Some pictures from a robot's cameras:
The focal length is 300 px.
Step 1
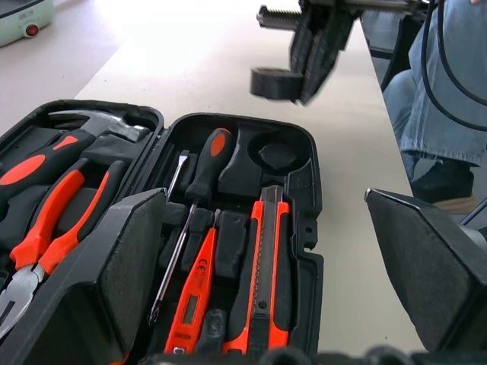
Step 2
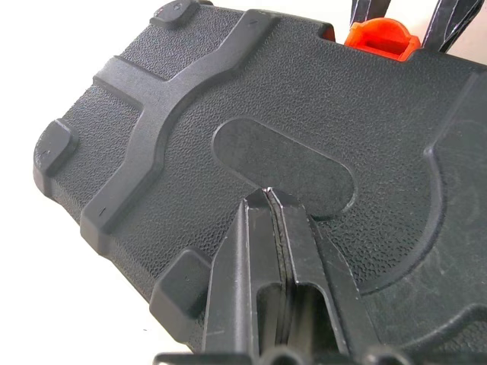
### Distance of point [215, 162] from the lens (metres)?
0.124 m

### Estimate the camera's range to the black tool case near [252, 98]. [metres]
0.133 m

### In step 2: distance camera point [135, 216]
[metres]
0.127 m

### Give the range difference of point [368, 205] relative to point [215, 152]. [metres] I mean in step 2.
-0.025 m

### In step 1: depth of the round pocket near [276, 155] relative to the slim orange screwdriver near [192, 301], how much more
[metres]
0.094 m

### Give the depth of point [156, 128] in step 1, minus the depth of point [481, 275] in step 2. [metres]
0.210 m

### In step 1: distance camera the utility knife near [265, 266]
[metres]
0.197 m

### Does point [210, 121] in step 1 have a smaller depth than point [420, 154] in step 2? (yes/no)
no

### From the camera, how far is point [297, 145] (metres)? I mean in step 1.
0.282 m

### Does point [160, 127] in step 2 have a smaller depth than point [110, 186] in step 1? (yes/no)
yes

